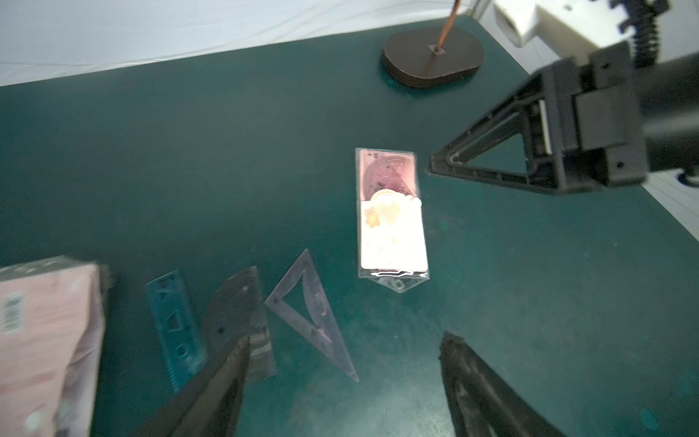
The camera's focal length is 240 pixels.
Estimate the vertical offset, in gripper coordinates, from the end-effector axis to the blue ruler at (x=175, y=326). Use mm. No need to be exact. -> 102 mm down
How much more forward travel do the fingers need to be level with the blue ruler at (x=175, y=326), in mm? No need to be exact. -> 96 mm
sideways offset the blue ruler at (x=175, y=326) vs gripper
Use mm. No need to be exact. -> 159 mm to the left
